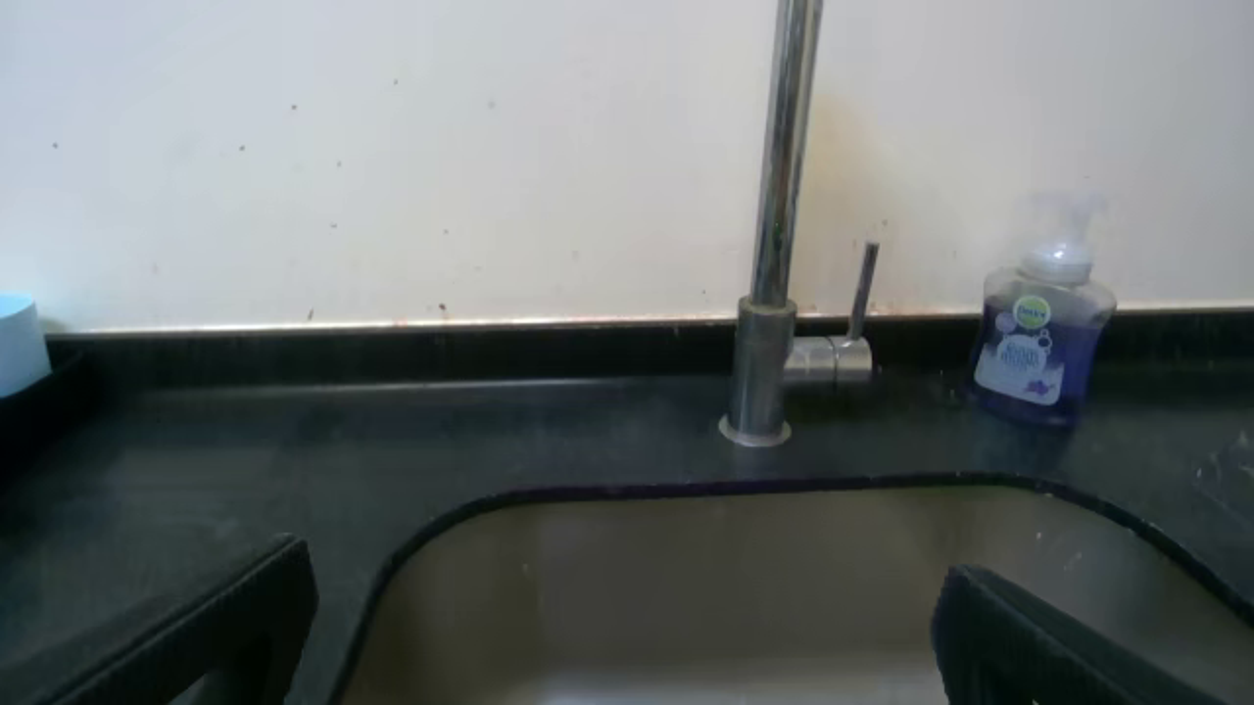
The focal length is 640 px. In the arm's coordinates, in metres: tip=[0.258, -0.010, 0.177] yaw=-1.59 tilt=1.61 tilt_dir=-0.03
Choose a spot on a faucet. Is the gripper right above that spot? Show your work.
Faucet: at (780, 361)
Going straight down, the gripper lands: below the picture
Error right in the picture ≈ 0.093 m
Error up in the picture ≈ 0.304 m
Picture right, in the arm's axes = (cos(yaw), sin(yaw)) = (cos(-1.59), sin(-1.59)) = (-0.019, -1.000)
Picture up, in the arm's axes = (-sin(yaw), cos(yaw)) = (1.000, -0.019)
Move = error right × picture right + error up × picture up = 0.093 × (-0.019, -1.000) + 0.304 × (1.000, -0.019) = (0.302, -0.099) m
New position = tip + move = (0.258, -0.010) + (0.302, -0.099) = (0.560, -0.109) m
Distance to move = √(0.302² + (-0.099)²) = 0.318 m
Lined up (within 0.02 m)? 0.318 ≥ 0.02, so no
